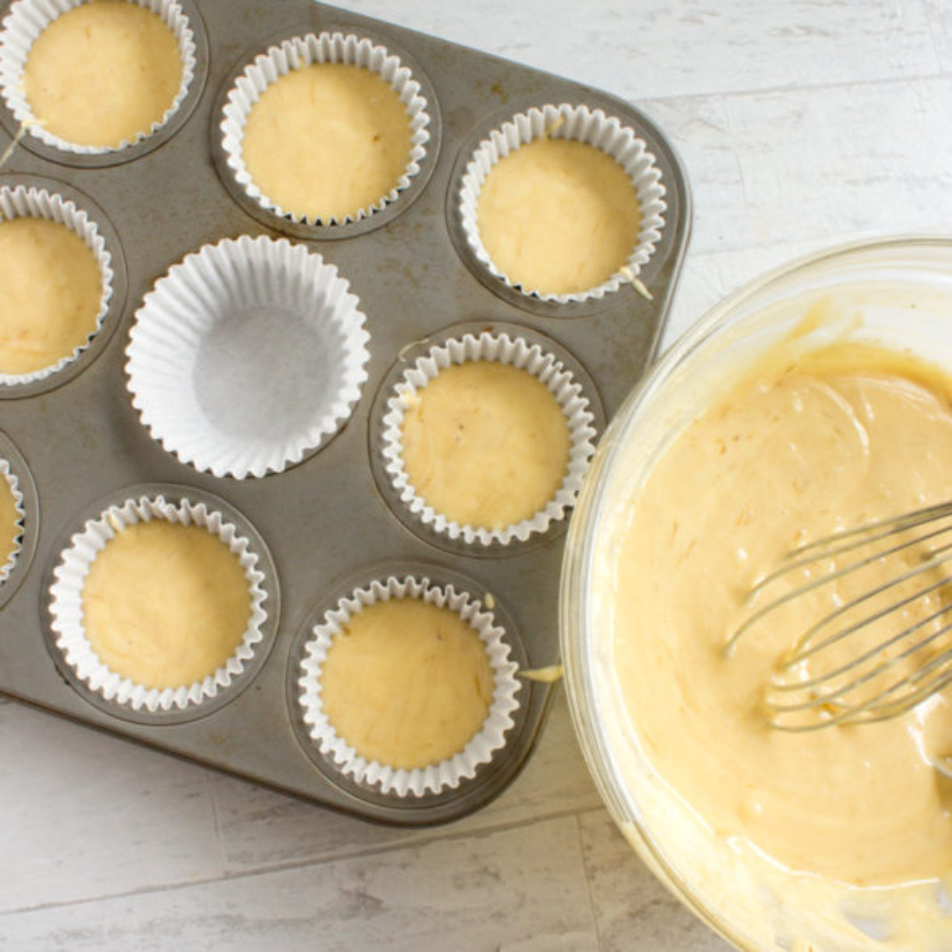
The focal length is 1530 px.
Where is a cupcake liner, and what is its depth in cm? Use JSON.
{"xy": [246, 355], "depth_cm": 49.9}
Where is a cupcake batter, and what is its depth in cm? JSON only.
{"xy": [407, 683], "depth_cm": 46.3}
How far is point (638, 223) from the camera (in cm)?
49.2
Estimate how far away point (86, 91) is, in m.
0.500
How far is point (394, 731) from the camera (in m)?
0.461
